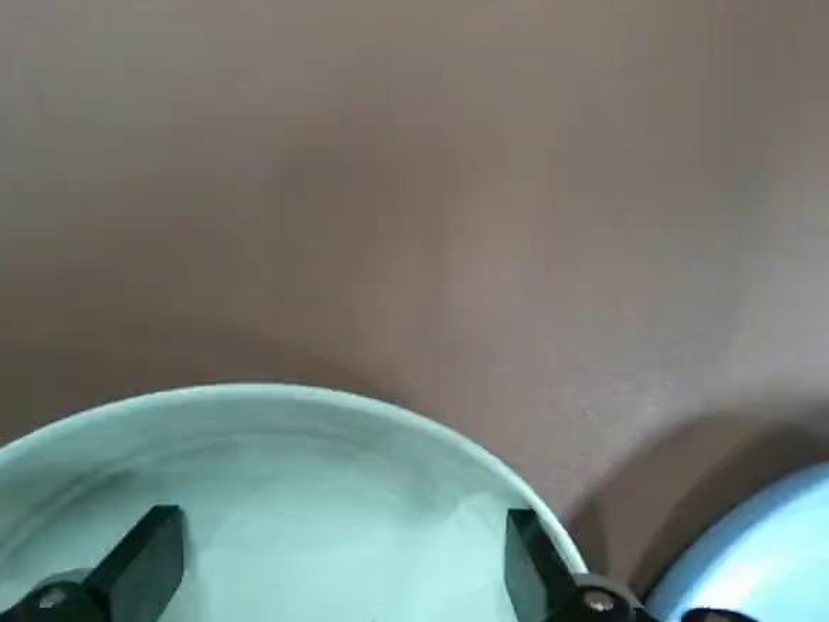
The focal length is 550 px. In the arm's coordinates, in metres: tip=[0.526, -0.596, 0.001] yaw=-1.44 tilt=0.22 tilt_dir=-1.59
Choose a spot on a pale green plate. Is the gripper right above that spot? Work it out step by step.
Pale green plate: at (276, 500)
Where the gripper would land: (348, 515)
Gap right in the picture ≈ -0.020 m
Gap up in the picture ≈ 0.010 m
Picture right, in the arm's axes = (cos(yaw), sin(yaw)) = (cos(-1.44), sin(-1.44)) = (0.130, -0.991)
Picture up, in the arm's axes = (-sin(yaw), cos(yaw)) = (0.991, 0.130)
Move = gap right · picture right + gap up · picture up = -0.020 · (0.130, -0.991) + 0.010 · (0.991, 0.130) = (0.007, 0.021) m
Target = tip + move = (0.526, -0.596) + (0.007, 0.021) = (0.533, -0.575) m
Distance to move = √(0.007² + 0.021²) = 0.022 m
Lined up (within 0.02 m)? 0.022 ≥ 0.02, so no
